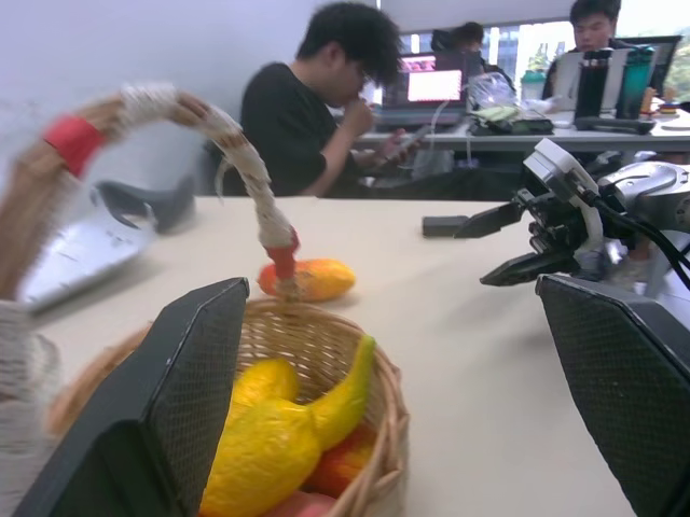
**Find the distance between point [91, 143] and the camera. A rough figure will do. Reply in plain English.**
Its depth is about 139 millimeters.

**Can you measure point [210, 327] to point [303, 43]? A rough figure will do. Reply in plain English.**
1125 millimeters or so.

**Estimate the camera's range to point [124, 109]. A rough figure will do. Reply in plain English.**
Around 152 millimeters.

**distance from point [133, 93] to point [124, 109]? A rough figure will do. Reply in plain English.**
9 millimeters

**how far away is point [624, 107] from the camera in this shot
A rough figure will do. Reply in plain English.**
Close to 1267 millimeters.

